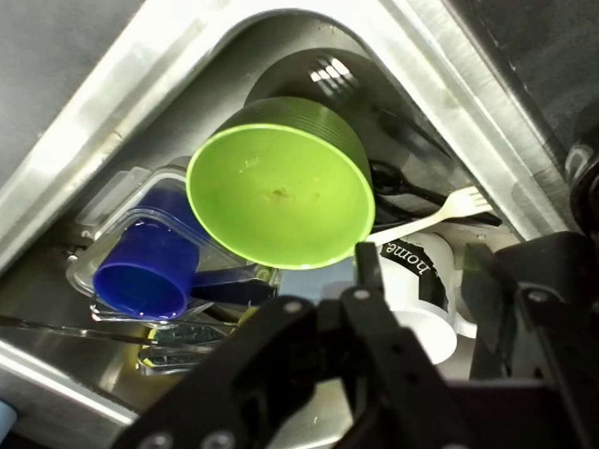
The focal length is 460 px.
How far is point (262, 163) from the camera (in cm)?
37.1
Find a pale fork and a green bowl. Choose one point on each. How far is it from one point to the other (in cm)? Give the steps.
Pale fork: at (443, 212), depth ≈ 42.6 cm
Green bowl: at (281, 197), depth ≈ 39.7 cm
Offset in the image plane ≈ 14.8 cm
Depth offset = 42.6 - 39.7 = 2.9 cm
Total distance = sqrt(offset in the image plane^2 + depth offset^2) = sqrt(14.8^2 + 2.9^2) = 15.1 cm
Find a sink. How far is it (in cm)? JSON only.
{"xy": [466, 106], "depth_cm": 23.1}
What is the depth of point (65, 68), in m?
0.24
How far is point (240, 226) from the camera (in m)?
0.39
